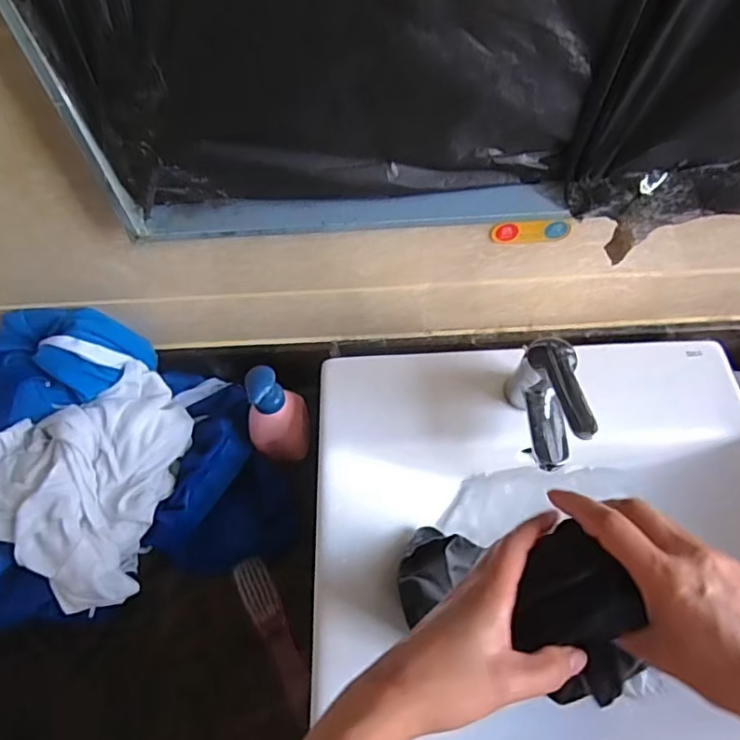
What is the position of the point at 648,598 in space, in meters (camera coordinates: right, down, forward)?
(0.141, 0.116, 0.287)

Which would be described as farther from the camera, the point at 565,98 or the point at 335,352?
the point at 335,352

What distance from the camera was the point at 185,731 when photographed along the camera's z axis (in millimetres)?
592

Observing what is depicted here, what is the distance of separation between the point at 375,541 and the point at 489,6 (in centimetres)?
46.9

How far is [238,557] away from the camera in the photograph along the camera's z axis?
2.183 feet

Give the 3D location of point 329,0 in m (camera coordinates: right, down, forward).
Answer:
(-0.026, -0.238, 0.365)

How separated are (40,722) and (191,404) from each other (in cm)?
37.5

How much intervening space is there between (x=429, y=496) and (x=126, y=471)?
34.0cm

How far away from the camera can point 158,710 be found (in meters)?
0.60

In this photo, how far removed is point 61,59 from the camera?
1.286ft

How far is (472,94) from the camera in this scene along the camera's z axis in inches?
16.41

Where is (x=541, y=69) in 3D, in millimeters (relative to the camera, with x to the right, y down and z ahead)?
(123, -215, 406)

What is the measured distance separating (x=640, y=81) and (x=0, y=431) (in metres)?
0.69

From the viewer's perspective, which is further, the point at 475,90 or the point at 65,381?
the point at 65,381

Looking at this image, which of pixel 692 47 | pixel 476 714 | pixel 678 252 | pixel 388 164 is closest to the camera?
pixel 476 714

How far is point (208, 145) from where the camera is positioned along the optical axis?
1.483 feet

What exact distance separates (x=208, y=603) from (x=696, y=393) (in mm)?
611

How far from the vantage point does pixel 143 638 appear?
0.64 m

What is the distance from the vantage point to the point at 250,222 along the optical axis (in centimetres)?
52.4

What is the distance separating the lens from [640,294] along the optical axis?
26.09 inches

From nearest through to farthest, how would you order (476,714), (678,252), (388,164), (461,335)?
(476,714)
(388,164)
(678,252)
(461,335)

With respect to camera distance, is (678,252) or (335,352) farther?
(335,352)

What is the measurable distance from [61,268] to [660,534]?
622 mm
